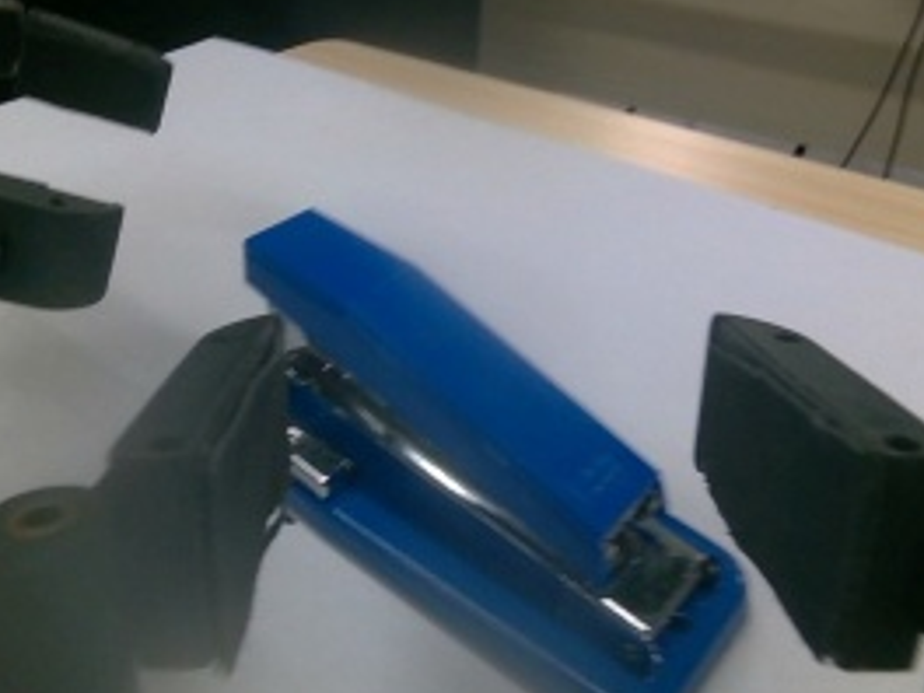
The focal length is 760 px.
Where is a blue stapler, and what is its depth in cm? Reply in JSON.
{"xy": [470, 488], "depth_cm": 16.4}
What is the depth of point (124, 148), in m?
0.38
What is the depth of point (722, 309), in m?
0.25
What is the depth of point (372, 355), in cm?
16.5
